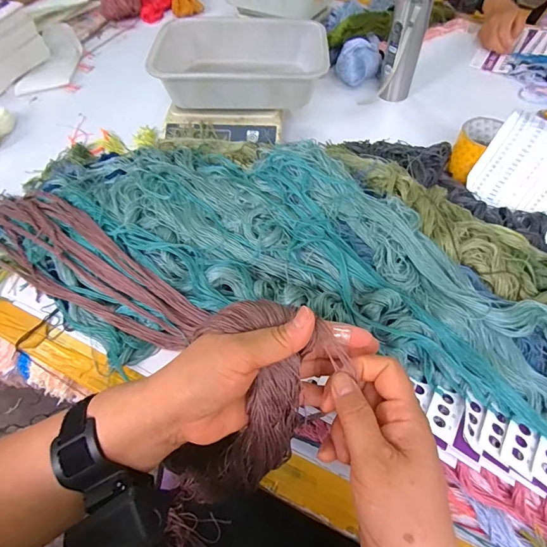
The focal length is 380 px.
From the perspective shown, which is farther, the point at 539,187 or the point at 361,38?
the point at 361,38

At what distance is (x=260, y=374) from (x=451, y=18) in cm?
112.1

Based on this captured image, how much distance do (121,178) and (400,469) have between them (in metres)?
0.446

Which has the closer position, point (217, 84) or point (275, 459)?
point (275, 459)

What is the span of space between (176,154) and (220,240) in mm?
169

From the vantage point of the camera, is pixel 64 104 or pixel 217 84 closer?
pixel 217 84

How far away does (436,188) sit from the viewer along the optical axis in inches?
20.90

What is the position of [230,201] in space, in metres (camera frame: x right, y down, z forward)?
(-0.053, -0.088, 0.460)

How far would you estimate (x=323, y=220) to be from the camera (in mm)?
445

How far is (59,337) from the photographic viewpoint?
1.520 ft

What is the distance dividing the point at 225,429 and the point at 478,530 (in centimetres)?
26.8

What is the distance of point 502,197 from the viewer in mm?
575

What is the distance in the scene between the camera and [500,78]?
31.86 inches

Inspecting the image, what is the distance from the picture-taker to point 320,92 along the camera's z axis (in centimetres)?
76.9

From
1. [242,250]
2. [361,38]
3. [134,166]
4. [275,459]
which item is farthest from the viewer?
[361,38]

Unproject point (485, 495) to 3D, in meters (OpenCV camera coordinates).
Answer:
(0.190, 0.199, 0.338)

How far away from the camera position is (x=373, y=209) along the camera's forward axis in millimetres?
450

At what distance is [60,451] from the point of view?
0.250 metres

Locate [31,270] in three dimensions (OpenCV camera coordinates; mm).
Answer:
(-323, -4, 504)

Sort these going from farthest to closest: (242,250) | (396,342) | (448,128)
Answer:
(448,128) > (242,250) > (396,342)

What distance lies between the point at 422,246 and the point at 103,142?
23.02 inches

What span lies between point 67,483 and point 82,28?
3.655 ft

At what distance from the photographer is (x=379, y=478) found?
221 mm
